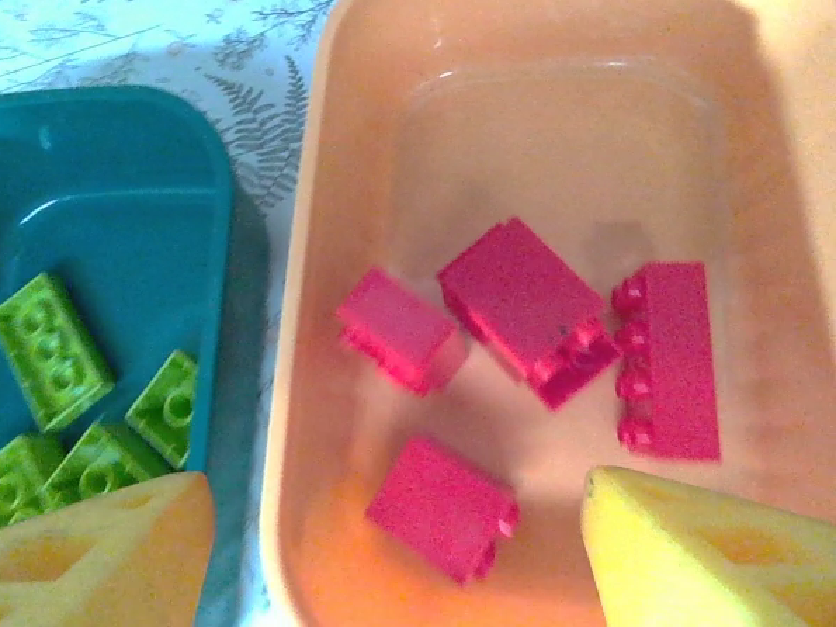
<question>Scanning the camera image from right to left, does the lime-green studded brick @ (63, 374) show up later than the gripper?</question>
<answer>yes</answer>
<question>A person stands across from the camera looking straight at it. To that person, is the lime-green studded brick @ (63, 374) on the left or right side of the red lego @ (437, 501)?</question>
<answer>right</answer>
